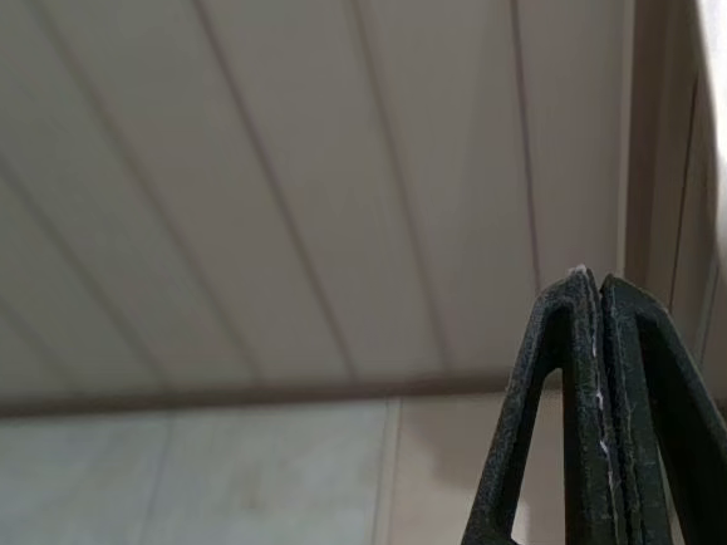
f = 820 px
Q: Nearer to camera: the spot at (157, 509), or the spot at (224, 258)? Tell me briefly.
A: The spot at (224, 258) sits closer.
Q: For the spot at (530, 123) and the spot at (150, 256), whose distance to the camera is larger? Tell me briefly.
A: That would be the spot at (150, 256).
Q: When you look at this picture and think about how far things are from the camera, which would you say is nearer, the spot at (211, 98) or the spot at (423, 442)? Tell me briefly.
A: The spot at (211, 98) sits closer.
Q: What depth would a depth sensor at the camera report for the spot at (146, 436)? Tell me briefly.
A: About 139.2 cm.
Q: how far the spot at (423, 442) from the spot at (530, 123)
Tell me briefly.
A: Looks like 59.2 cm.
